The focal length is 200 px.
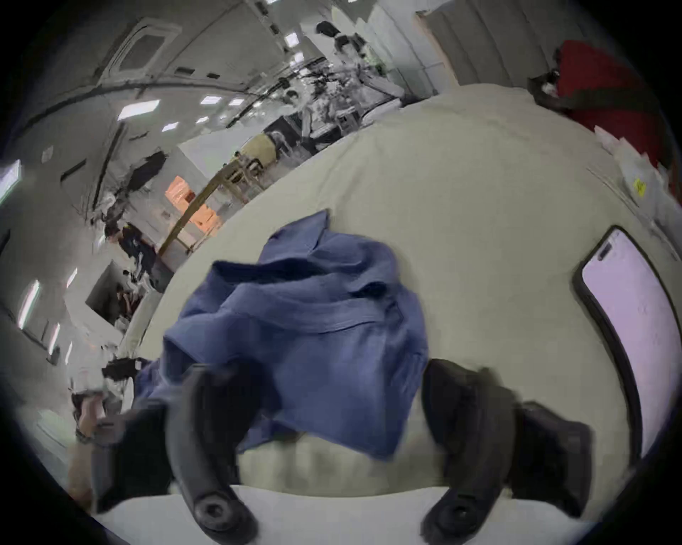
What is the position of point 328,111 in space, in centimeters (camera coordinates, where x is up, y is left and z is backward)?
(355.9, 28.2, -353.0)

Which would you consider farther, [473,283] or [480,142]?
[480,142]

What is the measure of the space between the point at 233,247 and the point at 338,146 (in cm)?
44.1

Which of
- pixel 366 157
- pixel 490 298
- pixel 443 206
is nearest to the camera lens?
pixel 490 298

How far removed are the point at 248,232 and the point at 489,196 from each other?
0.458m

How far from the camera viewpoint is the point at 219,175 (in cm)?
140.8

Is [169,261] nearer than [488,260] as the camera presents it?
No

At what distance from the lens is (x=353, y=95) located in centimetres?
258.1

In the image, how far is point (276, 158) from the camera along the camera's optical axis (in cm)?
635.9

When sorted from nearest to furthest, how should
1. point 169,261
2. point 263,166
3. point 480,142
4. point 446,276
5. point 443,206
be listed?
point 446,276, point 443,206, point 480,142, point 169,261, point 263,166

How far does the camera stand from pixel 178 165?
470.8cm

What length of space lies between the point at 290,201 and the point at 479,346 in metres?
0.413

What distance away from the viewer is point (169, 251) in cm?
215.1

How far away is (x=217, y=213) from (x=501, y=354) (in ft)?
25.753

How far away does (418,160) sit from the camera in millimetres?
236

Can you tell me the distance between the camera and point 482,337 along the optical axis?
0.291ft

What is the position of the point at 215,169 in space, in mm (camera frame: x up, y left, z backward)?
(3627, 4409, -5602)

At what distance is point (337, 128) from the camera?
2.839 metres

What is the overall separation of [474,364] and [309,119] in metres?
3.761

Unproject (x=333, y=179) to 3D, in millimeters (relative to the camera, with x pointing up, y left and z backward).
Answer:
(174, 15, -350)

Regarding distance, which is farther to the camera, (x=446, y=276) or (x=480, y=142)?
(x=480, y=142)

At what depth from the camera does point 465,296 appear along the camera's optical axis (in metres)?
0.108

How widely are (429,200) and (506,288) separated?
0.115m
